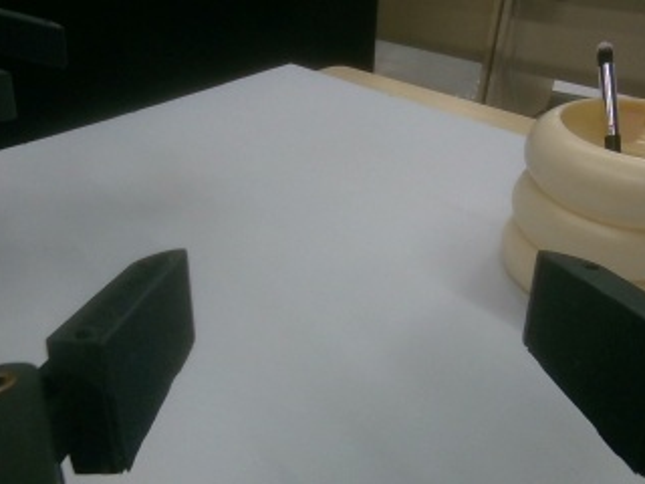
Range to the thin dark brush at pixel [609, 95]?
The estimated depth of the thin dark brush at pixel [609, 95] from the camera is 24.4 centimeters.
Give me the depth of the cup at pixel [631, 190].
The estimated depth of the cup at pixel [631, 190] from the camera is 19.8 centimeters.
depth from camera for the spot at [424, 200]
The range from the camera to the spot at [424, 200] is 35.5 centimeters.
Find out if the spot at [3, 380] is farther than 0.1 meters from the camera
No
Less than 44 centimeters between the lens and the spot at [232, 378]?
Yes
